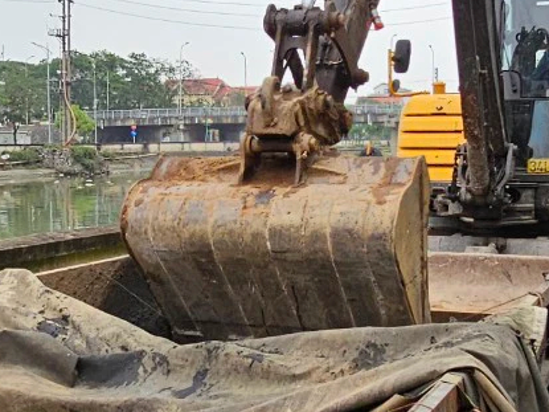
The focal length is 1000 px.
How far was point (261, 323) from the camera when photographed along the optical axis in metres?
4.84

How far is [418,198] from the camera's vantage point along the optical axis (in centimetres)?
468

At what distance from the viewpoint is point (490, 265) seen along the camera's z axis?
293 inches

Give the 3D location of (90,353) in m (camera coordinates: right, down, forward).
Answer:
(-0.71, 0.57, 3.89)

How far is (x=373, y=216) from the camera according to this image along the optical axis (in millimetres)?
4402

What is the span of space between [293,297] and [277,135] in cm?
77

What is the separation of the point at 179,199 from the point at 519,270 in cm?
345

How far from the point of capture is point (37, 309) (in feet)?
13.5

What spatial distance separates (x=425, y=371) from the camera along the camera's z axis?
102 inches

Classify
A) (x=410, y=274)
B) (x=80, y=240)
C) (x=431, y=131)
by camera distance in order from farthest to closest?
(x=431, y=131)
(x=80, y=240)
(x=410, y=274)

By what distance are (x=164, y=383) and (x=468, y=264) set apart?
4492 millimetres

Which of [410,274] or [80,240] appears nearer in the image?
[410,274]

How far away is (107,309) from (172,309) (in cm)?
34

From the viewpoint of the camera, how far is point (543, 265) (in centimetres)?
745

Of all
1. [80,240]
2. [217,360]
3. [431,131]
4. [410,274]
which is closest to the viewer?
[217,360]

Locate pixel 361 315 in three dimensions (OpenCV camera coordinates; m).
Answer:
(0.40, 0.51, 4.60)

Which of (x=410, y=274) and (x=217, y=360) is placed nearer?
(x=217, y=360)

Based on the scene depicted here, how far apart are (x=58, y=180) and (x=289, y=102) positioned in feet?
190

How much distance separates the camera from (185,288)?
194 inches

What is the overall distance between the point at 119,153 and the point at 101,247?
226 ft

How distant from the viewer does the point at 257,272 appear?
468 cm

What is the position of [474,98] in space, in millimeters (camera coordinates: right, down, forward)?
(1600, -854, 8061)
